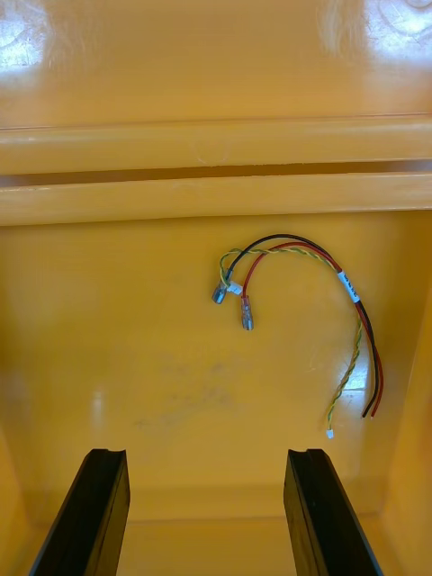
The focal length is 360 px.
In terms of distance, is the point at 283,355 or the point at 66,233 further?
the point at 283,355

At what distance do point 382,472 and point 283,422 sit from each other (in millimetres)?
101

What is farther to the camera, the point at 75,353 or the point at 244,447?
the point at 244,447

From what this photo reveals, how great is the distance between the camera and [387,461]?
0.281 metres

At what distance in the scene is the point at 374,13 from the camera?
0.560ft

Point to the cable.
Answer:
(288, 244)

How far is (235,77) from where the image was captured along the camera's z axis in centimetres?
18.0

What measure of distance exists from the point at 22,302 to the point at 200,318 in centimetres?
11.3

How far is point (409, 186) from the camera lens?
0.139m

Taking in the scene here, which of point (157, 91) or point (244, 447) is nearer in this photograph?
point (157, 91)

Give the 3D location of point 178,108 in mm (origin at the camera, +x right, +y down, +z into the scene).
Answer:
(-16, -94, 185)

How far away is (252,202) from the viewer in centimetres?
14.0

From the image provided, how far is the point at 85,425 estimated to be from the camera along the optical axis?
261mm

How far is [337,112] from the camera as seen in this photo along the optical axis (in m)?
0.187

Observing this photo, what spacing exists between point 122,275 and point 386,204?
0.148 meters

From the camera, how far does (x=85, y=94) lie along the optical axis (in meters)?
0.181

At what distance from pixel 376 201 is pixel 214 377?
157 millimetres

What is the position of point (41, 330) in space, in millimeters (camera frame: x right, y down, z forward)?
(-109, 28, 231)
